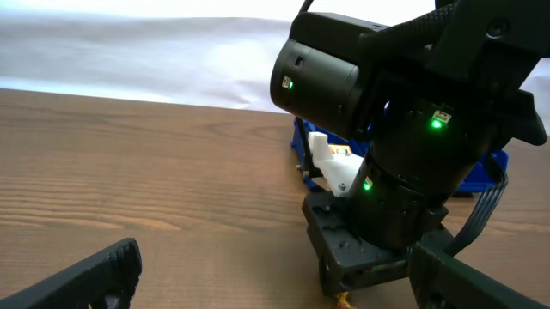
[INFO] nearer item, the spot at (303, 38) vs the spot at (151, 207): The spot at (303, 38)
[INFO] spatial distance the spot at (399, 294) to the spot at (111, 196): 34.0 centimetres
[INFO] depth to the spot at (111, 196): 33.5 centimetres
[INFO] depth at the spot at (64, 199): 31.9 centimetres
[INFO] Distance (the spot at (303, 38), the spot at (309, 41)): 0.5 centimetres
[INFO] camera range gap the spot at (399, 294) over the spot at (487, 79): 16.4 centimetres
